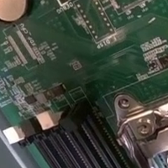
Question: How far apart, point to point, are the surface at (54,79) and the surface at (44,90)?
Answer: 0.8 cm

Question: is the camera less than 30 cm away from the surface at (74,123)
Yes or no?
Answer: yes

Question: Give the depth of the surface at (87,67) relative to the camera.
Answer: 15.2 cm

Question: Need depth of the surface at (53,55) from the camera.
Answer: 15.5 cm

